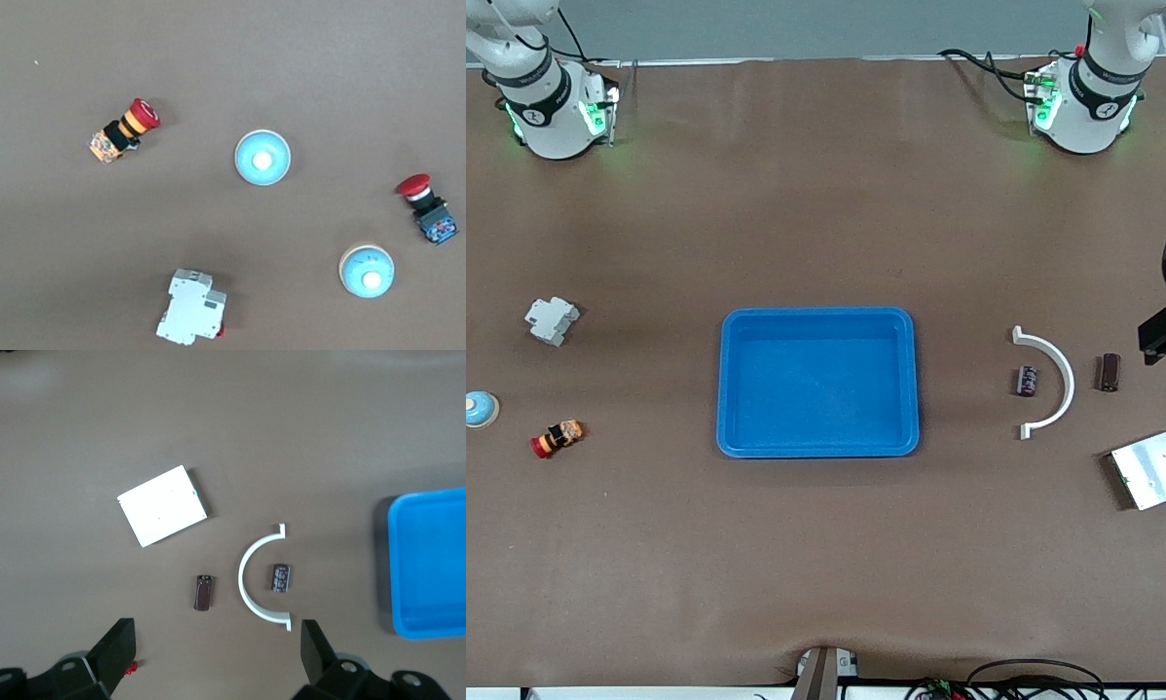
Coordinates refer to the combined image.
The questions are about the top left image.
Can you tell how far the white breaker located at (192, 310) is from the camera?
613mm
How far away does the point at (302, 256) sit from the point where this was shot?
633mm
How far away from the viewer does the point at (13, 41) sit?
623mm
